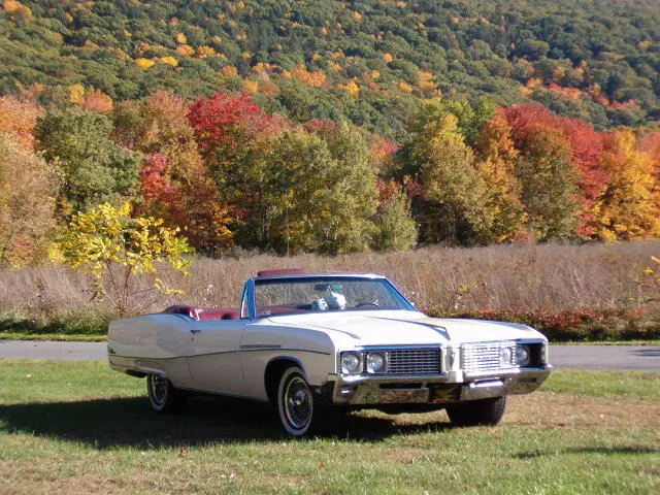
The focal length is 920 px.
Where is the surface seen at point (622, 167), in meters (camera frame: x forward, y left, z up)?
(70.94, -22.61, 6.18)

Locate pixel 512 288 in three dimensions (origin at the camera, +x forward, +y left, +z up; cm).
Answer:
(2381, -472, -106)

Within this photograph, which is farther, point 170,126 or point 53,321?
point 170,126

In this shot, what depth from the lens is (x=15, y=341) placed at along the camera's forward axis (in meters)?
23.4

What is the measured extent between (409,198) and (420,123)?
828 cm

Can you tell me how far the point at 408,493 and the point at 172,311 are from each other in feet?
17.9

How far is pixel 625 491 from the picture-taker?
18.7 ft

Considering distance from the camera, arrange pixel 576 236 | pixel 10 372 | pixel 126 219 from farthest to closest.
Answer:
pixel 576 236 → pixel 126 219 → pixel 10 372

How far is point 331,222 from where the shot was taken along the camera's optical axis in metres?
52.9

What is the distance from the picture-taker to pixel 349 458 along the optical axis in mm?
7348

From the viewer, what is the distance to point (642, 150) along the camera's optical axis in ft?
260

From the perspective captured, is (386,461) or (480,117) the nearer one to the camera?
(386,461)

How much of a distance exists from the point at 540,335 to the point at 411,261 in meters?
18.5

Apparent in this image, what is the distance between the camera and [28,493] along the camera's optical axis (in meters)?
6.62

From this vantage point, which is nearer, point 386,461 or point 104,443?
point 386,461

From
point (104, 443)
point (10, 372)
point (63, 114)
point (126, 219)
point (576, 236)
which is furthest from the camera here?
point (576, 236)

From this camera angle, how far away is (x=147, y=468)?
731 centimetres

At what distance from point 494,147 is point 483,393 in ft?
201

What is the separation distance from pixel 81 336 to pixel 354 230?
29.9 metres

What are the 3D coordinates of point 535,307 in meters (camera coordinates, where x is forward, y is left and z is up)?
(22.84, -5.12, -1.50)

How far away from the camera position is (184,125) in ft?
209

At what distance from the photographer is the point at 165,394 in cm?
1049

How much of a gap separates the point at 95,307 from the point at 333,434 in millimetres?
19113
